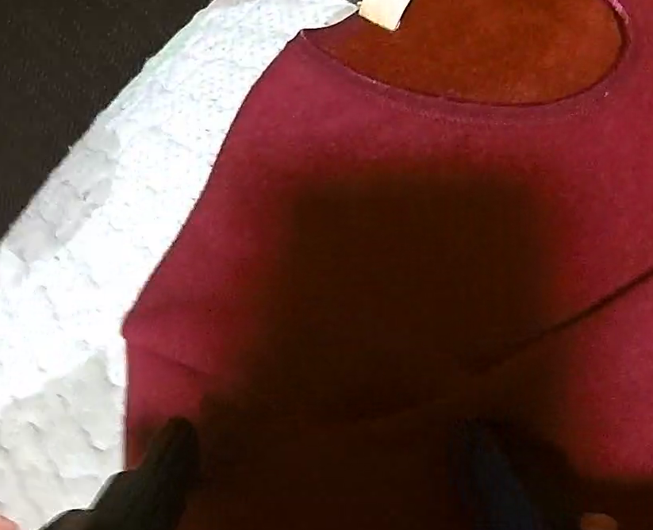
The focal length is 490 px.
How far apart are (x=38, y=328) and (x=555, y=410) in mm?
199

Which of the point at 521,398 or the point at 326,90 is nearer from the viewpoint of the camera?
the point at 521,398

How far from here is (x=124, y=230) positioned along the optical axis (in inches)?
7.36

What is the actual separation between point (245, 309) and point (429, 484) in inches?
2.63

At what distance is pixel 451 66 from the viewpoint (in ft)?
0.49

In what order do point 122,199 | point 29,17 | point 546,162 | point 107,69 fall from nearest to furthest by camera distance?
point 546,162 < point 122,199 < point 29,17 < point 107,69

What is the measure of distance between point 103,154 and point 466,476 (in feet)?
0.70

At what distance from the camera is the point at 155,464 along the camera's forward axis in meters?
0.10

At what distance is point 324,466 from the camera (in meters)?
0.11

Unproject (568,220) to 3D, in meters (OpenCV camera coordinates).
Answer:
(0.063, -0.013, 0.117)

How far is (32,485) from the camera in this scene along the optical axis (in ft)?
0.52

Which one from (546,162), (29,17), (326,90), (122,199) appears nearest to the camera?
(546,162)

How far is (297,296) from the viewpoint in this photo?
0.13 m

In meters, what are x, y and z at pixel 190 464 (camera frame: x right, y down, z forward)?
(-0.034, 0.049, 0.111)

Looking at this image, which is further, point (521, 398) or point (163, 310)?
point (163, 310)

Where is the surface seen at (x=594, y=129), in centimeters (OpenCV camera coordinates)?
(7.7, -4.1, 12.3)

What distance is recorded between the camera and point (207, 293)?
0.14 m

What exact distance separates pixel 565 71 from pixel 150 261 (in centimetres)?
15.8

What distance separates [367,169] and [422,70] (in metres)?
0.04

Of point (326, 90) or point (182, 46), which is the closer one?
point (326, 90)

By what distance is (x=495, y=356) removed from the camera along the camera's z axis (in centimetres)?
11.0

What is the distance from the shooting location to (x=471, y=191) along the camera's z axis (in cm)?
12.9
